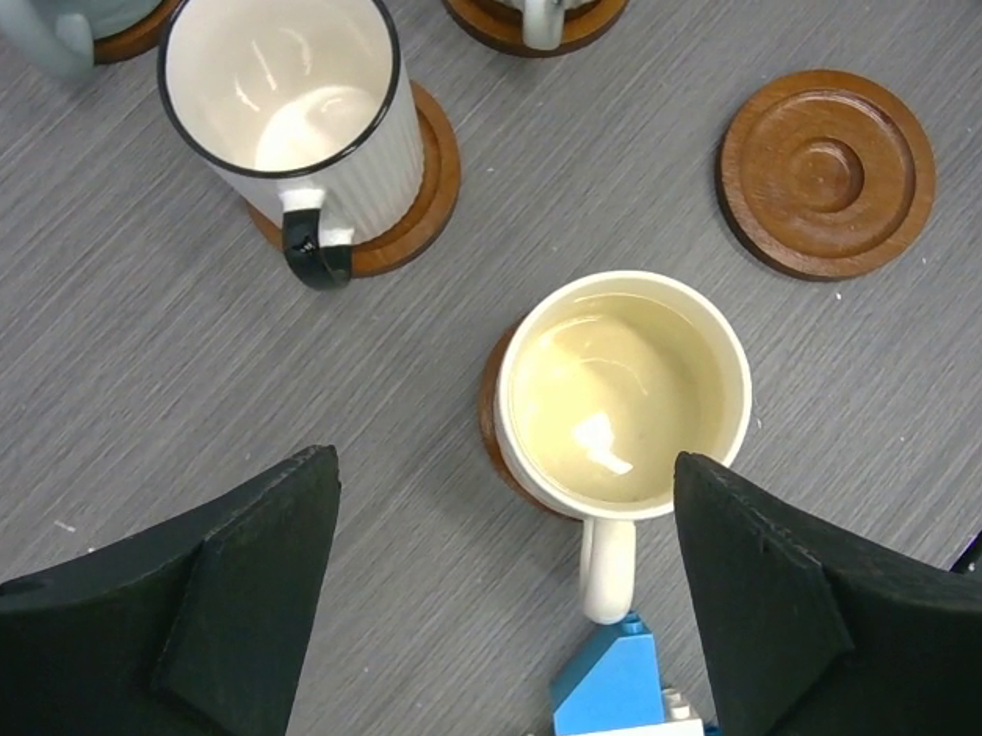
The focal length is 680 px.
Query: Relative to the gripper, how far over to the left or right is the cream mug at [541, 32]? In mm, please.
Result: 14 right
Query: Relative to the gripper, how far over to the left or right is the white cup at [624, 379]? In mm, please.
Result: 55 right
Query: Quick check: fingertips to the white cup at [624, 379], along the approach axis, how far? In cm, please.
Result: 12.7
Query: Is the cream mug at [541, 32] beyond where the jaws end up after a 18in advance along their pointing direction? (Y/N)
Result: N
